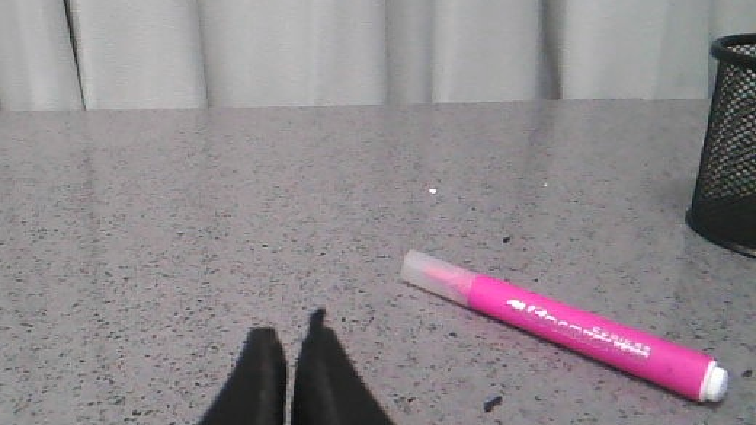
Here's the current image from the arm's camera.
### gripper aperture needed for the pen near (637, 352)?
Probably around 15 millimeters.

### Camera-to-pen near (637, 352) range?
Looks like 265 millimeters.

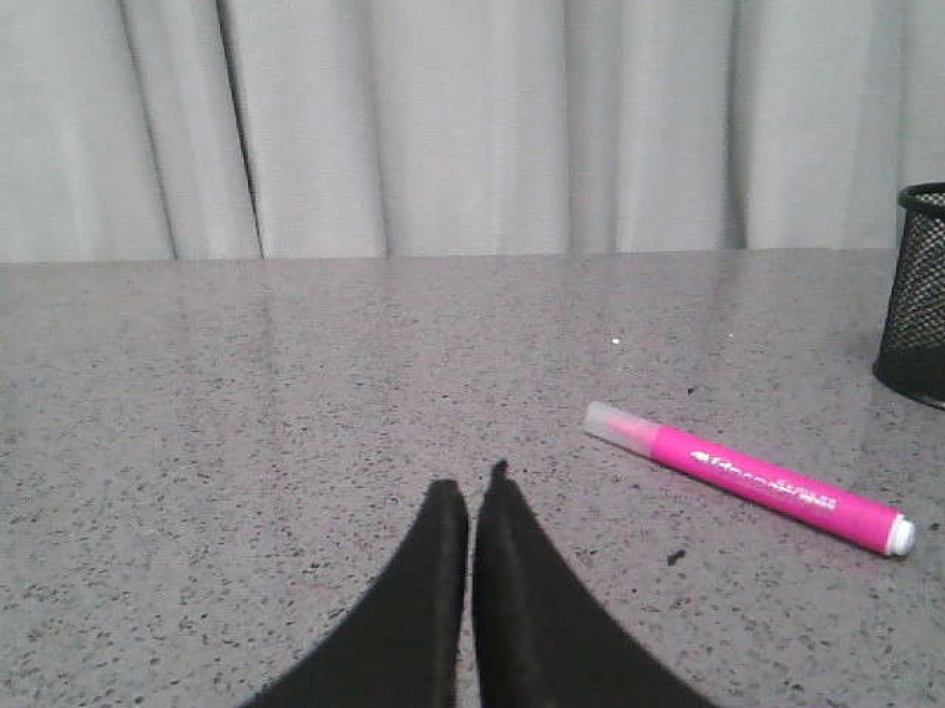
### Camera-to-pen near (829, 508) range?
Looks like 264 millimeters.

